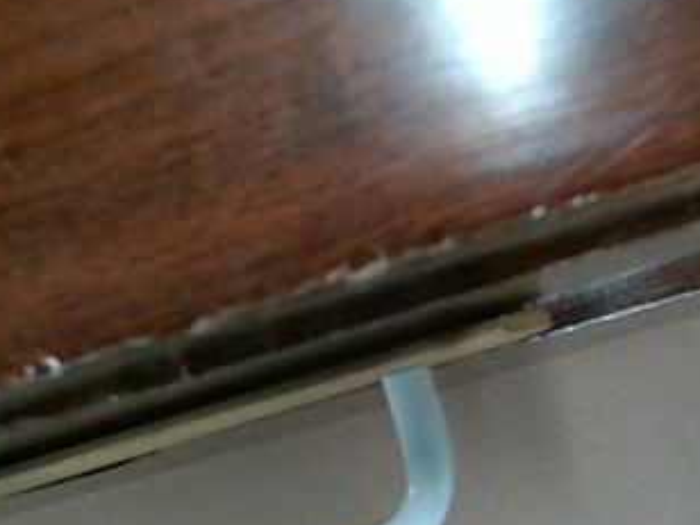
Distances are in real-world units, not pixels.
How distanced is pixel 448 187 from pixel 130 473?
0.797ft

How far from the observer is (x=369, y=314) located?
3.96 inches

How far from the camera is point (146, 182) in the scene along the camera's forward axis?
91 mm

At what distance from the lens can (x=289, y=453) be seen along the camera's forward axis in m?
0.296

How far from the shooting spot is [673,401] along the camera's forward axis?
276 mm

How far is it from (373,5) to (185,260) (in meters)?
0.031

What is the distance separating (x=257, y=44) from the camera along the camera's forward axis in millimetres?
91

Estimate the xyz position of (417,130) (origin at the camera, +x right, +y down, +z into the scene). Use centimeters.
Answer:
(0.7, -1.3, 8.7)

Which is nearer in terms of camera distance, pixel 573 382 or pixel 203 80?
pixel 203 80

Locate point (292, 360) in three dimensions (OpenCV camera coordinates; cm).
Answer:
(-0.7, 1.3, 11.5)

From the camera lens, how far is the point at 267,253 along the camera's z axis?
0.087 meters

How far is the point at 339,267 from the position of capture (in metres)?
0.086

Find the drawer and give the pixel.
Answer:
(676, 282)

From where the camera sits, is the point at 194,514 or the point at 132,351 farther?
the point at 194,514

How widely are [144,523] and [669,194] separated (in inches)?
10.06

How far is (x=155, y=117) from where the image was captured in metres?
0.092

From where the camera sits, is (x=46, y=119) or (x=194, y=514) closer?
(x=46, y=119)

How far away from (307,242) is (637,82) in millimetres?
35
